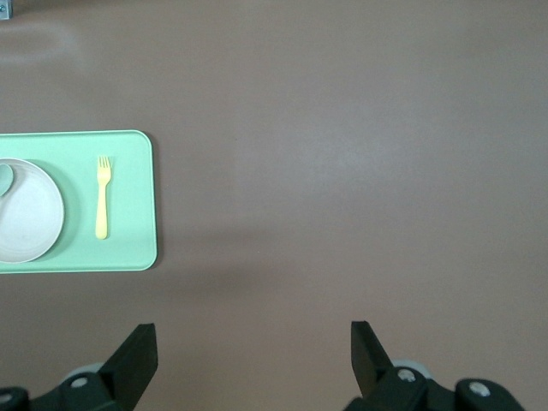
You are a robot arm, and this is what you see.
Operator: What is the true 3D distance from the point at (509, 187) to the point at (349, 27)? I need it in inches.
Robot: 16.5 inches
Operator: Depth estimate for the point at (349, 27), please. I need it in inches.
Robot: 23.7 inches
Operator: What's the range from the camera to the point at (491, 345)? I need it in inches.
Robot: 24.9 inches
